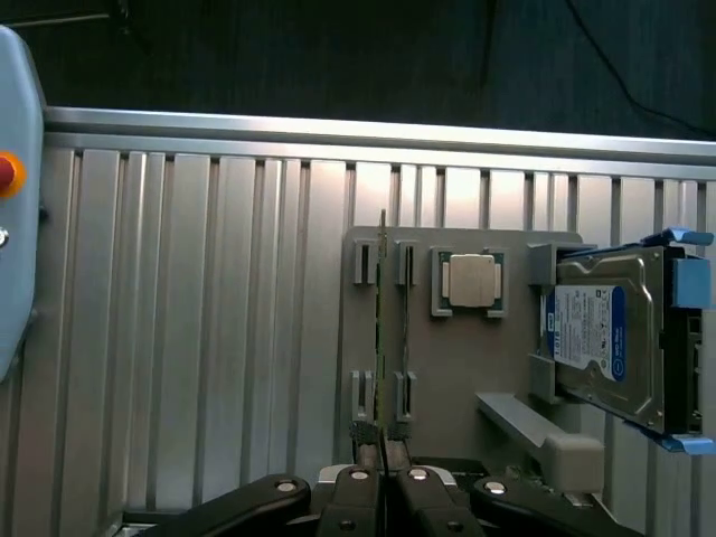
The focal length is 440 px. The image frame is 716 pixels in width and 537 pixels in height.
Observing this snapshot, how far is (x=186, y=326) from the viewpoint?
379mm

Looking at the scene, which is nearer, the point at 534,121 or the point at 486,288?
the point at 486,288

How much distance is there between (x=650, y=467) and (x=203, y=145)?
0.488 metres

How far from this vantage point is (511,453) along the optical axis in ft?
1.230

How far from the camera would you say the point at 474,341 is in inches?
14.90

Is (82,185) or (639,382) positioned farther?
(82,185)

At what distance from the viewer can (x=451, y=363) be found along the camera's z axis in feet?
1.238

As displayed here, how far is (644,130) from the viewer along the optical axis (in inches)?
50.76

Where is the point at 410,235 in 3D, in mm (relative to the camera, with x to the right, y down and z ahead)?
(46, -33, 382)

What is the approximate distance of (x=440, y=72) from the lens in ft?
4.151

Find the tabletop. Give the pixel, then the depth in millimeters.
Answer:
(201,335), 380 millimeters

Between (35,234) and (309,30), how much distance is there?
1129mm

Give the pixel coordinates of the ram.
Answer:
(383,335)

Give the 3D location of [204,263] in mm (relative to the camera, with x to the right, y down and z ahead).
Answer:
(-133, -9, 382)

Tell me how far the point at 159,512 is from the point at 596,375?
1.188 ft

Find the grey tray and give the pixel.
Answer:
[459,368]

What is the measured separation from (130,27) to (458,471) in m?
1.282

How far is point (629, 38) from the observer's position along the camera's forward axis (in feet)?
4.265

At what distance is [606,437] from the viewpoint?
1.270ft

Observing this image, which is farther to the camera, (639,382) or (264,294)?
(264,294)
